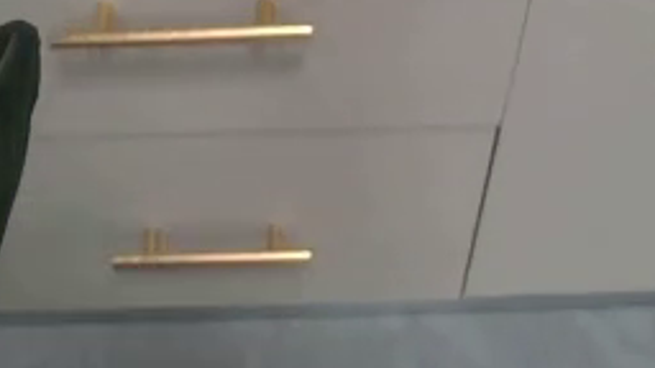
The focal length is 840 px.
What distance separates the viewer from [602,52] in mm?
528

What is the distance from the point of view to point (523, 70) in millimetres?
536

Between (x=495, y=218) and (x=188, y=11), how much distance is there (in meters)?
0.305

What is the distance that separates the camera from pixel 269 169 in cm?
59.7

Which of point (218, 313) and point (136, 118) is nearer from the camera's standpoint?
point (136, 118)

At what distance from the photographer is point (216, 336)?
81.7cm

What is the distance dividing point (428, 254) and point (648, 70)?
23.4cm

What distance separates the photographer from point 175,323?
2.712 feet

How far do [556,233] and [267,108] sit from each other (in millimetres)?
273

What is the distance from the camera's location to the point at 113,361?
0.803 m

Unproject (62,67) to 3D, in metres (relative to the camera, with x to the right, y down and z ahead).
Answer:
(-0.166, -0.073, 0.509)

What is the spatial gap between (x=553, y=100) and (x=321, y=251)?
22.4cm

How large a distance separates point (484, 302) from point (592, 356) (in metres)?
0.107

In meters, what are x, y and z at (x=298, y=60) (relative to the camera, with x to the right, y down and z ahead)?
(-0.019, -0.078, 0.516)

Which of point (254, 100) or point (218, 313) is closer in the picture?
point (254, 100)

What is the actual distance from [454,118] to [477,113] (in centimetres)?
1.6

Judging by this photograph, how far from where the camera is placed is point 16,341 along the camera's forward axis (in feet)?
2.694

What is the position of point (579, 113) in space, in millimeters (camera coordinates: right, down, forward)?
(170, -49, 572)

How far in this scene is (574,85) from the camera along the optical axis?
55.2 centimetres

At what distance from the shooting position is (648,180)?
25.05 inches
